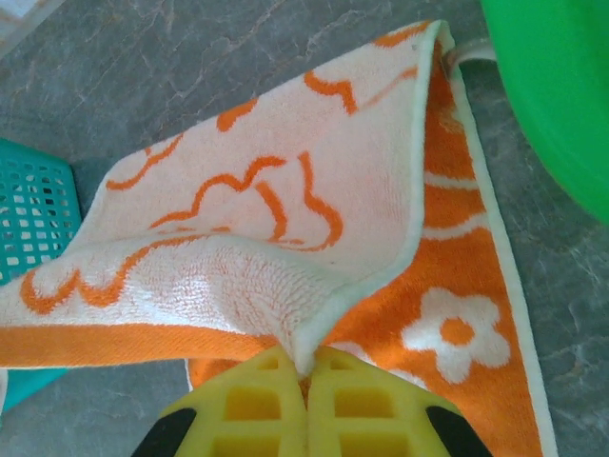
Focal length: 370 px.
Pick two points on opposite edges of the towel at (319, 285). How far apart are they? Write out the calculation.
Actual span ~ 21.1 cm
Edge pixels: (26, 366), (505, 234)
Span in the image = sqrt((505 - 26)**2 + (366 - 234)**2) = 497 px
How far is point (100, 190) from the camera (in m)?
0.32
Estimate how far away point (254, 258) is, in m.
0.11
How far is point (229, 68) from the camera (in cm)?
26.3
